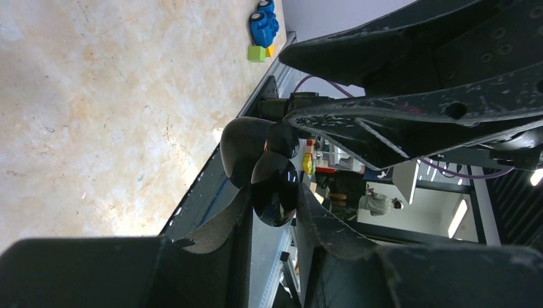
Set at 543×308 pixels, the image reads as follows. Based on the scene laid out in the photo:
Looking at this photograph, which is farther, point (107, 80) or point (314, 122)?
point (107, 80)

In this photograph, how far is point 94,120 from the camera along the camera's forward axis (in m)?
0.248

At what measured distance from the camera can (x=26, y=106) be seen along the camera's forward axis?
0.199m

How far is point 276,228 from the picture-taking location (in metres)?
0.775

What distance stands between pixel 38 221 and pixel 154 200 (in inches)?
4.88

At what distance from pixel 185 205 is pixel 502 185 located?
489.6cm

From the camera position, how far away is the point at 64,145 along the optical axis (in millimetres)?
226

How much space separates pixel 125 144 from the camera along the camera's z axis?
0.283 metres

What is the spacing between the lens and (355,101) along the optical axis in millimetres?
139

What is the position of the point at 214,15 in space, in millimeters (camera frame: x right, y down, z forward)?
(-91, -204, 405)

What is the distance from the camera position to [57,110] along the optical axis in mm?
218

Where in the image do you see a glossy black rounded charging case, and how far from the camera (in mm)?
(275, 183), 127 mm

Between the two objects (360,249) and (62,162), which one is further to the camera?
(62,162)

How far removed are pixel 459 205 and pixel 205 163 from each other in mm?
5205

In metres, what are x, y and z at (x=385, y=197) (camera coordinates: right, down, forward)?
(1.698, 0.672, 4.295)

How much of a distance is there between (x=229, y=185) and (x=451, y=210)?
510.5 cm

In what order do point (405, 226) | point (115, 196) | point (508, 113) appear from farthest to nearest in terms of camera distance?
point (405, 226)
point (115, 196)
point (508, 113)

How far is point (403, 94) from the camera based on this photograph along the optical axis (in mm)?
174
